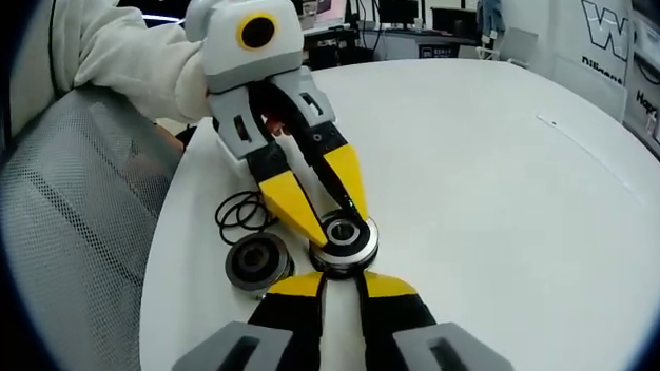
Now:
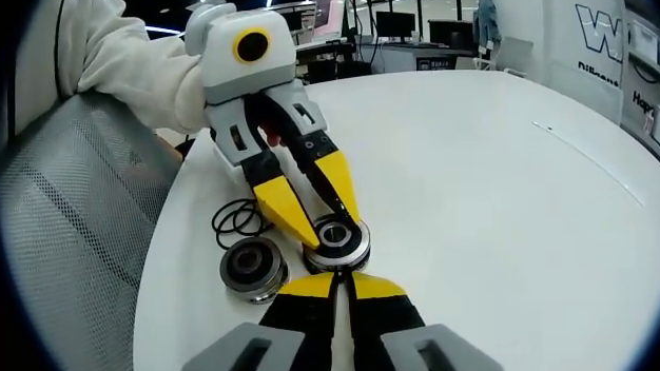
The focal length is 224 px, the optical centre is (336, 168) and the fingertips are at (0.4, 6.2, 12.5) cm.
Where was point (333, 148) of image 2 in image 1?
[342, 141]
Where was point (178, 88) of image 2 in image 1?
[178, 75]
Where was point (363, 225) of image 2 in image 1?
[371, 222]
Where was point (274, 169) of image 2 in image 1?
[281, 163]
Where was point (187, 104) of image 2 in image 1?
[188, 93]
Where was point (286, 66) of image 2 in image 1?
[292, 53]
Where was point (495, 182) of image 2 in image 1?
[501, 178]
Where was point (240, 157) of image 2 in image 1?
[245, 150]
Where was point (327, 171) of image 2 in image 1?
[336, 166]
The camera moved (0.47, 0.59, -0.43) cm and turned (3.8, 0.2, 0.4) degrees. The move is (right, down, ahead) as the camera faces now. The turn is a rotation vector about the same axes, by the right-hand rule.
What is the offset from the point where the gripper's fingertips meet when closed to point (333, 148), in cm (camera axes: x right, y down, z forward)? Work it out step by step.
Match in image 1: (342, 141)
Lens distortion: small
Without the rotation = (342, 141) rotated by (-3.8, -0.2, -0.4) degrees = (341, 156)
Shift in x = 341 − 333 = 8 px, too small to triangulate
Estimated depth ≈ 15.2 cm
Right of the camera = (x − centre x) × depth ÷ focal length = (333 − 336) × 15.2 ÷ 224 = -0.2 cm
Down from the camera = (y − centre y) × depth ÷ focal length = (148 − 168) × 15.2 ÷ 224 = -1.4 cm
From the fingertips = (right, down, depth) − fingertips = (-0.2, -1.4, 15.2) − (0.4, 6.2, 12.5) = (-0.6, -7.6, 2.7) cm
Would closing now pinch that exact spot? no
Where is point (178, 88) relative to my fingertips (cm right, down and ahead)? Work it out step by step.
Match in image 1: (178, 75)
Lens distortion: too large to triangulate
Estimated depth ≈ 18.7 cm
Right of the camera ≈ -17.2 cm
Down from the camera ≈ -8.7 cm
From the fingertips = (right, down, depth) − fingertips = (-17.2, -8.7, 18.7) − (0.4, 6.2, 12.5) = (-17.6, -14.9, 6.2) cm
Would closing now pinch that exact spot? no
